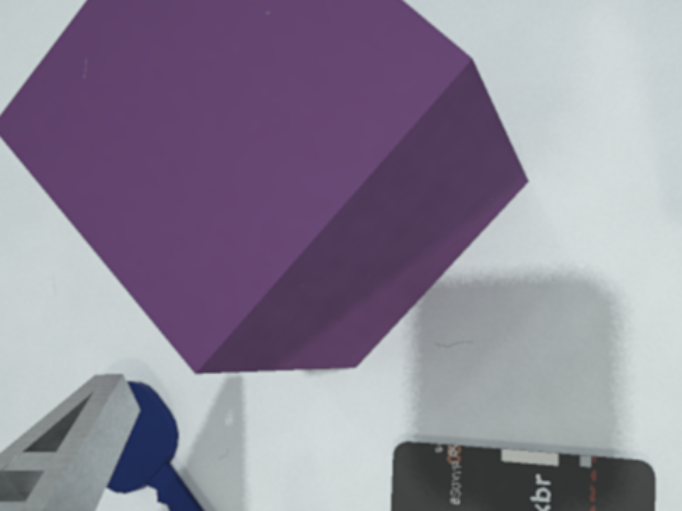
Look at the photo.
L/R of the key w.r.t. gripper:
left
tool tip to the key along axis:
0.022 m
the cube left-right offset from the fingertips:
0.023 m left
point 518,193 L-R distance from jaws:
0.018 m right
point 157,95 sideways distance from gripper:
0.040 m left
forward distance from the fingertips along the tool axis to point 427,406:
0.022 m
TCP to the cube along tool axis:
0.011 m
